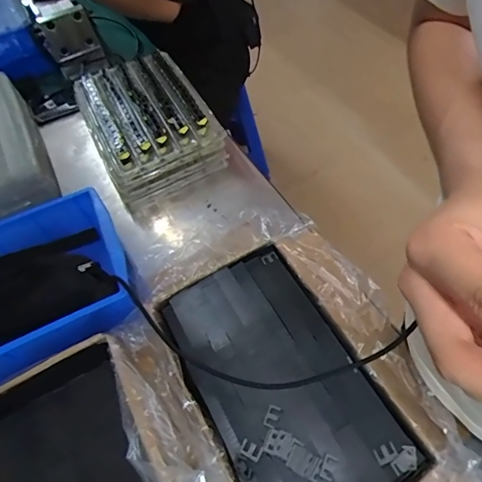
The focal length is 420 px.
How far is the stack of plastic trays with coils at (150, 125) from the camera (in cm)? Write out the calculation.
Edges: (109, 55), (194, 182)
Physical size ~ 31.8 cm
Size in the image = sqrt((194 - 109)**2 + (182 - 55)**2) = 153 px
Distance = focal length * physical size / size in the image = 420 * 31.8 / 153 = 87.3 cm
